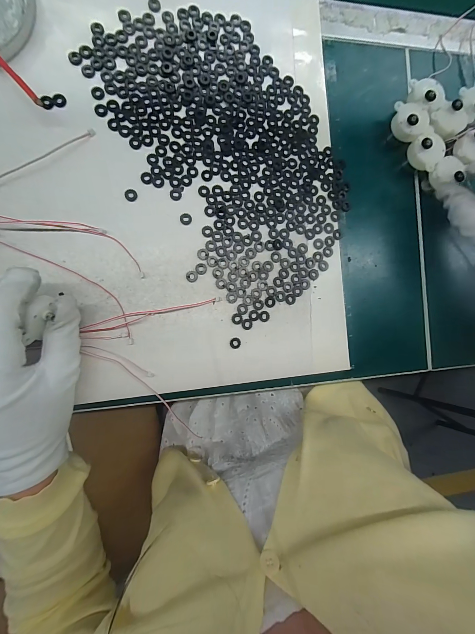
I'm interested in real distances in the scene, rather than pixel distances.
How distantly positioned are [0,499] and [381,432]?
387 millimetres

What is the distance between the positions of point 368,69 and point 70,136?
304 mm

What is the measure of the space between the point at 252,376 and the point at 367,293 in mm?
147

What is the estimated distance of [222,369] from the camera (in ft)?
0.808

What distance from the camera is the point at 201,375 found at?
0.245 m

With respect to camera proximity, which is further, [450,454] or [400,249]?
[450,454]

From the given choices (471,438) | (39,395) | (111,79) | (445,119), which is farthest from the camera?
(471,438)

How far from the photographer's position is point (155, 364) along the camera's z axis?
9.32 inches

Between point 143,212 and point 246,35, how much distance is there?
200mm

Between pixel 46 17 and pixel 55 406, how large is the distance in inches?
12.72

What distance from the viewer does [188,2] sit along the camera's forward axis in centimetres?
24.3

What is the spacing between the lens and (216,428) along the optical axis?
0.344 m

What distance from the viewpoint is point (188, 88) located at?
243mm

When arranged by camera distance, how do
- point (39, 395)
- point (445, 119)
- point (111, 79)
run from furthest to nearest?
point (445, 119) > point (111, 79) > point (39, 395)

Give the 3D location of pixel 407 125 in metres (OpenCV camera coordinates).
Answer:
(0.164, -0.184, 0.253)

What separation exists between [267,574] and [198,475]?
0.110m

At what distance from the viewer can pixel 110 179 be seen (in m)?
0.235

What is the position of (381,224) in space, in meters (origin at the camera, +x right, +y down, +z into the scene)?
(0.152, -0.098, 0.278)

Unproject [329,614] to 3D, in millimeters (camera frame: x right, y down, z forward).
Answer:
(51, 163, 144)

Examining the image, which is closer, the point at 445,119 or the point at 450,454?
the point at 445,119

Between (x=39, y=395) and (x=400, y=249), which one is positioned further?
(x=400, y=249)

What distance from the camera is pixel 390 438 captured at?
0.340m

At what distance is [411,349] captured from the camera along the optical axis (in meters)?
0.284
